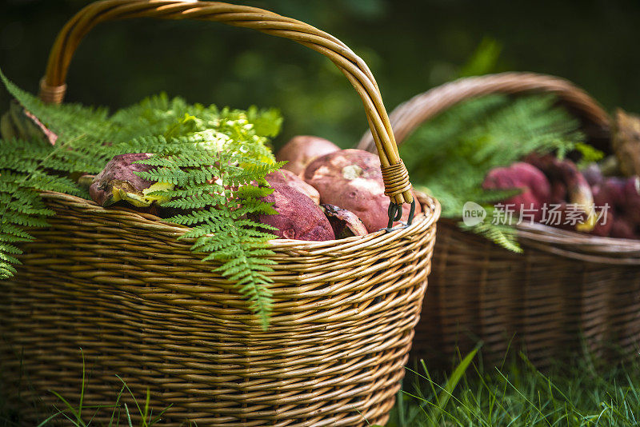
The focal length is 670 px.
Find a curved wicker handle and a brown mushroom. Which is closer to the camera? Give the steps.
Curved wicker handle: pixel (485, 86), depth ≈ 93.0 cm
Brown mushroom: pixel (354, 185), depth ≈ 67.8 cm
Comparison: 67.8 < 93.0
Closer: brown mushroom
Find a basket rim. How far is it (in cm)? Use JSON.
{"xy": [274, 245], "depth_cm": 56.9}
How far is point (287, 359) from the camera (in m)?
0.608
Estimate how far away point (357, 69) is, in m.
0.627
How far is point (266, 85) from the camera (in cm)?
135.4
